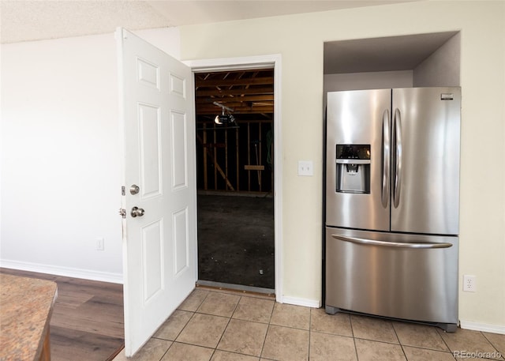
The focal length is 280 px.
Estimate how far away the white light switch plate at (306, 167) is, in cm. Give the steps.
Edges: (297, 168), (313, 168)
Physical span ≈ 13.1 cm
Span in the image = 313 - 297 = 16 px
Depth = focal length × physical span / span in the image = 280 × 13.1 / 16 = 229.2 cm
